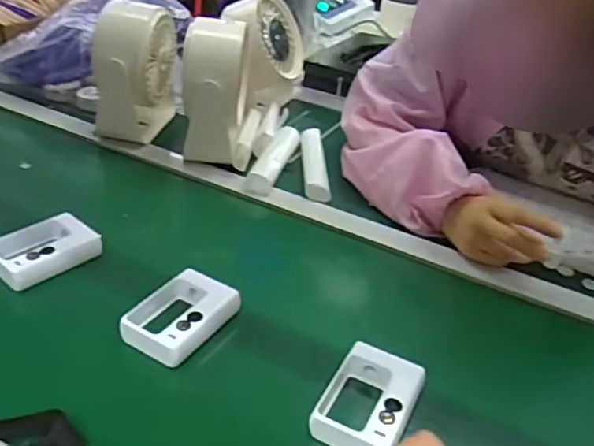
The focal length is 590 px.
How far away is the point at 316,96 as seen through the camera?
1.045m

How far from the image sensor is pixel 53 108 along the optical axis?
0.917 meters

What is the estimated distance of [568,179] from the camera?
77.6 centimetres

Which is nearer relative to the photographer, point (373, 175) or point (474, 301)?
point (474, 301)

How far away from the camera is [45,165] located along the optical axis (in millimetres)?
812

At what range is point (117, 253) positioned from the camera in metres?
0.862

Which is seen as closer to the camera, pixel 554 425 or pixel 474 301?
pixel 554 425

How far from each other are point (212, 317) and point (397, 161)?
319 mm

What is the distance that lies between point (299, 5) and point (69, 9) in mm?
451

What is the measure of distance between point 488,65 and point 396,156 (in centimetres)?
19.5

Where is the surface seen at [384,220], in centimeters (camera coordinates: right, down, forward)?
(10.9, -0.3, 72.7)

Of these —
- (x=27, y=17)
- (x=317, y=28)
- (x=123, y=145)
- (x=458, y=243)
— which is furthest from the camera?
(x=317, y=28)

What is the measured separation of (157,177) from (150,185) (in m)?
0.016

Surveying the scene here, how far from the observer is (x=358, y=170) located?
76.3 centimetres

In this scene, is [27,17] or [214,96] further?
[27,17]

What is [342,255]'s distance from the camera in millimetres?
1337

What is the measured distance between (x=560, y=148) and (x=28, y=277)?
647 millimetres

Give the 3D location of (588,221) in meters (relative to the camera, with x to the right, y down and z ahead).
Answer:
(0.375, -0.003, 0.754)

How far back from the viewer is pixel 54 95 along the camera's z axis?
0.907 meters

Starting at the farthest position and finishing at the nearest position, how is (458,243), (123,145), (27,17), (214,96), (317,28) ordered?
(317,28)
(27,17)
(123,145)
(214,96)
(458,243)

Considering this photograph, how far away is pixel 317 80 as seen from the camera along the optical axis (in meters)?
1.052

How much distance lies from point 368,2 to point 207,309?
3.945 ft

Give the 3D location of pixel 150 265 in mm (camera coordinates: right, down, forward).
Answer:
(-221, 65, 882)
